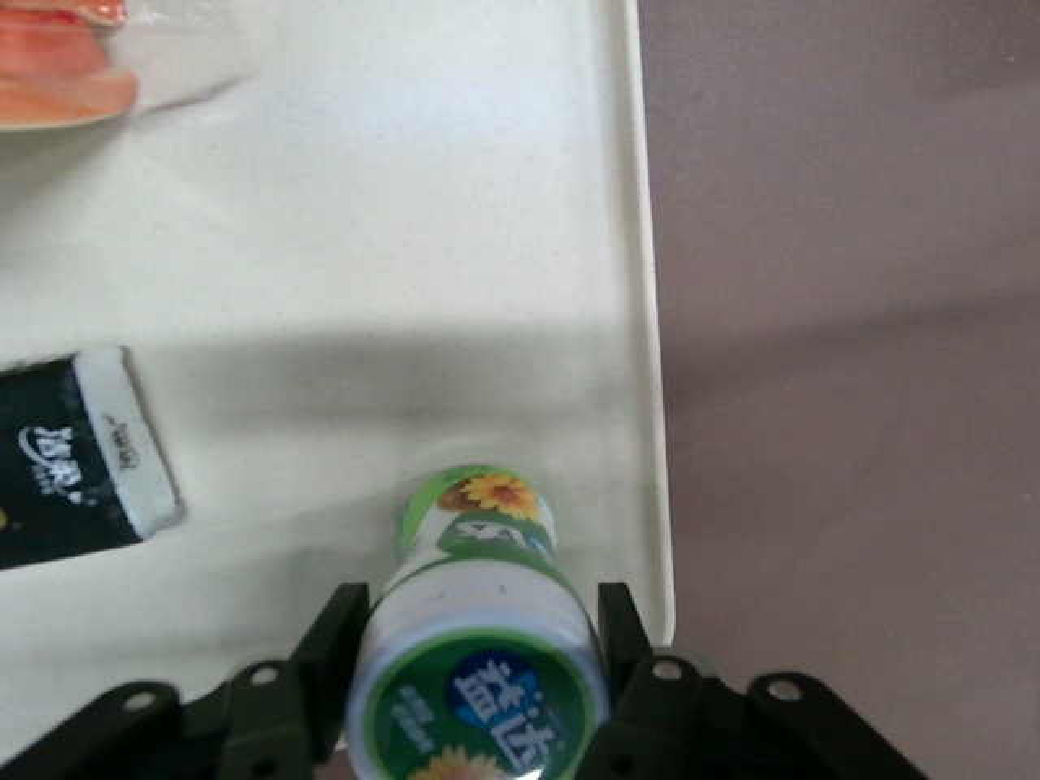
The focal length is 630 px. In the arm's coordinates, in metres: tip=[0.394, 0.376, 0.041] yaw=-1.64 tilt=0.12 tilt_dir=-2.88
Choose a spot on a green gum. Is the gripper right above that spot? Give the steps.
Green gum: at (478, 626)
Going straight down, the gripper lands at: (487, 606)
Gap right in the image: about 0.000 m
Gap up in the image: about 0.017 m (measured parallel to the ground, though from here the point appears below the landing spot)
Image right, in the arm's axes = (cos(yaw), sin(yaw)) = (cos(-1.64), sin(-1.64)) = (-0.069, -0.998)
Image up, in the arm's axes = (-sin(yaw), cos(yaw)) = (0.998, -0.069)
Move = gap right * image right + gap up * image up = 0.000 * (-0.069, -0.998) + 0.017 * (0.998, -0.069) = (0.017, -0.001) m
New position = tip + move = (0.394, 0.376) + (0.017, -0.001) = (0.411, 0.375) m
Length of the move = sqrt(0.017^2 + (-0.001)^2) = 0.017 m
Lined up (within 0.02 m)? 0.017 < 0.02, so yes
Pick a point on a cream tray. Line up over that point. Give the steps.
Cream tray: at (407, 212)
Going straight down, the gripper lands at: (487, 606)
Gap right in the image: about -0.021 m
Gap up in the image: about 0.097 m
Image right, in the arm's axes = (cos(yaw), sin(yaw)) = (cos(-1.64), sin(-1.64)) = (-0.069, -0.998)
Image up, in the arm's axes = (-sin(yaw), cos(yaw)) = (0.998, -0.069)
Move = gap right * image right + gap up * image up = -0.021 * (-0.069, -0.998) + 0.097 * (0.998, -0.069) = (0.098, 0.014) m
New position = tip + move = (0.394, 0.376) + (0.098, 0.014) = (0.492, 0.390) m
Length of the move = sqrt(0.098^2 + 0.014^2) = 0.099 m
Already lined up (within 0.02 m)? 0.099 >= 0.02, so no
